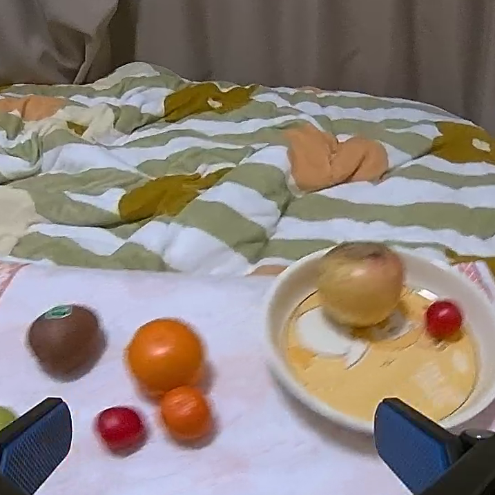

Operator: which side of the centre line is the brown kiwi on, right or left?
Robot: left
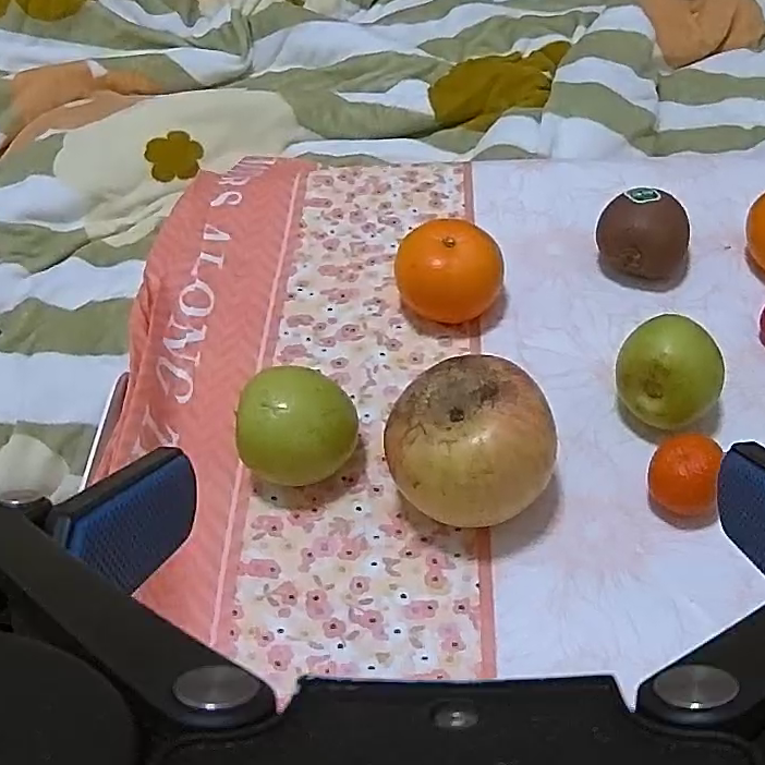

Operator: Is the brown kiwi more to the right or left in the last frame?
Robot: right
